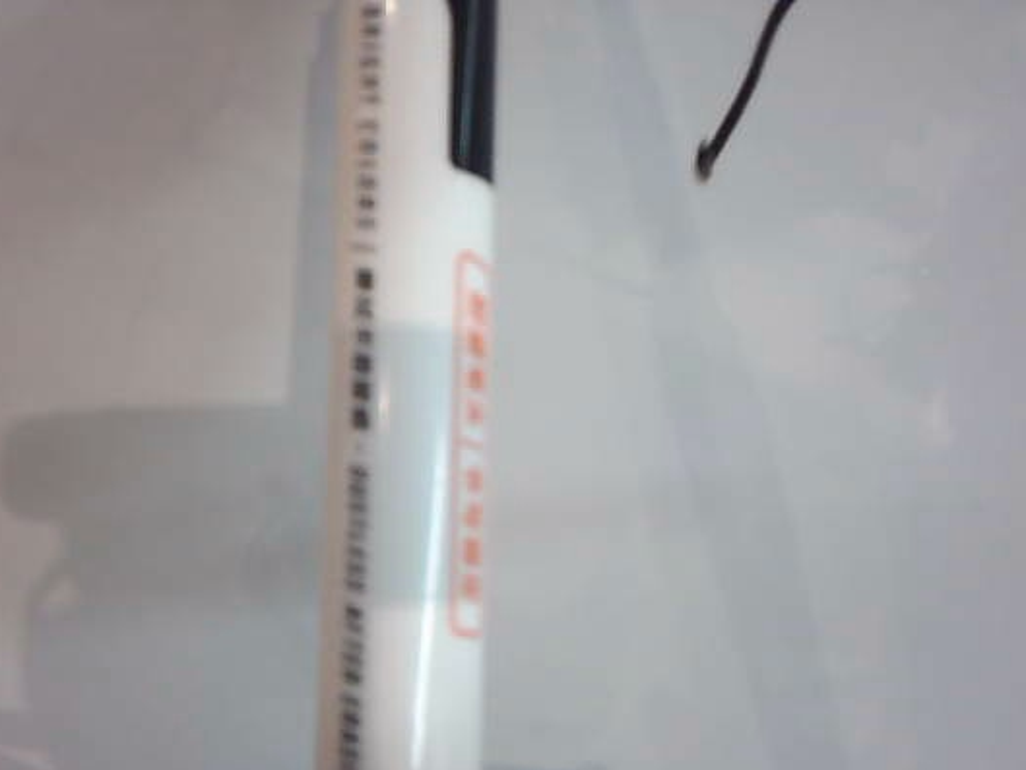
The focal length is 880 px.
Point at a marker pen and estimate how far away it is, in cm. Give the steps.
Pixel: (412, 328)
Edges: (330, 462), (483, 468)
Size in pixels = √((483 - 330)² + (468 - 462)²) = 153 px
Real size ≈ 1.5 cm
Distance = focal length · real size / size in pixels = 880 · 1.5 / 153 = 8.6 cm
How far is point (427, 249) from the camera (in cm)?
8.3
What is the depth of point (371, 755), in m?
0.079
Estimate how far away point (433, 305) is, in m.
0.083
